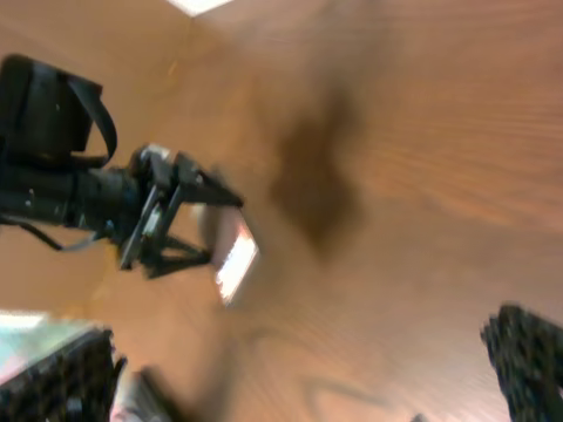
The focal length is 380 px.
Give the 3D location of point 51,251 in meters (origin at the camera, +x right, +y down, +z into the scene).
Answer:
(-0.528, 0.093, 0.876)

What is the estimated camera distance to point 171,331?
65.7 cm

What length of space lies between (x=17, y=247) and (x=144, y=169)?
0.679m

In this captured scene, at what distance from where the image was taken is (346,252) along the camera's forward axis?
40.8 centimetres

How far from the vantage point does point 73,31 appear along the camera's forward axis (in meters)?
0.786

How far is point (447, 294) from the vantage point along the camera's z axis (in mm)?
317

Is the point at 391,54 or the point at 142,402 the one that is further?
the point at 142,402

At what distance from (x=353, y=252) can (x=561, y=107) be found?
218 mm

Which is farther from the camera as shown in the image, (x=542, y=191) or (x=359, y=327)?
(x=359, y=327)

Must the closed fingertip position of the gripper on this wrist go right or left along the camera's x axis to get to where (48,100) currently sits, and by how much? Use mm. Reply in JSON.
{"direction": "left", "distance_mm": 165}

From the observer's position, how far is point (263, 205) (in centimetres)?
53.6

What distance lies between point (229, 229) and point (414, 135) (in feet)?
0.685

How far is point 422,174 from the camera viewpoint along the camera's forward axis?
359mm

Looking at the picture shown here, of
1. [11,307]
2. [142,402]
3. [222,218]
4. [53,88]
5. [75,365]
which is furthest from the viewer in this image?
[11,307]

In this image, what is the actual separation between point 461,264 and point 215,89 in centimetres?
57.5

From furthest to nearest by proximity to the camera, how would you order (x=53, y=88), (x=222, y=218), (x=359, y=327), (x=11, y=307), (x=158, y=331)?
(x=11, y=307) → (x=158, y=331) → (x=222, y=218) → (x=359, y=327) → (x=53, y=88)

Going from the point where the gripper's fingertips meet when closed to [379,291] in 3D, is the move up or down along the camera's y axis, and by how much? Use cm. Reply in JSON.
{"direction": "down", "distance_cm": 4.3}

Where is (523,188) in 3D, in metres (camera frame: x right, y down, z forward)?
(0.188, -0.018, 0.290)

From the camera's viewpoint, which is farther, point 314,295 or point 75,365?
point 314,295

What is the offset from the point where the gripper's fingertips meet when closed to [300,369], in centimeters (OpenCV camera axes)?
(2.0, 14.2, 32.6)

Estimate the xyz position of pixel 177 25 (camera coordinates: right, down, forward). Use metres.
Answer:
(-0.244, -0.439, 0.895)

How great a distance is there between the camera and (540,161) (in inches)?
11.23

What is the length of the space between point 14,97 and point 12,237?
70.6cm

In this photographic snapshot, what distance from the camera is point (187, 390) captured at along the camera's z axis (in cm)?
58.2

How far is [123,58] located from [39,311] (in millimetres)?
616

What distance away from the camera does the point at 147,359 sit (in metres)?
0.702

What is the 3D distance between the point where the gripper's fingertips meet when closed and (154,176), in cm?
25.6
